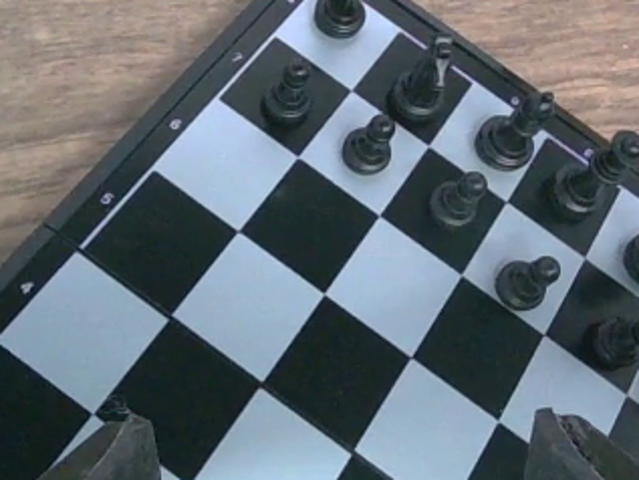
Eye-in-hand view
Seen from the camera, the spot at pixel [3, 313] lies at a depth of 9 in.
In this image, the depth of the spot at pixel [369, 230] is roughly 10 in.
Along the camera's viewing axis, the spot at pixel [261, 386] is 9 in out.
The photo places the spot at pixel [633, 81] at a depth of 12 in.
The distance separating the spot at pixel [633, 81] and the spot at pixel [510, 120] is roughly 4 in.
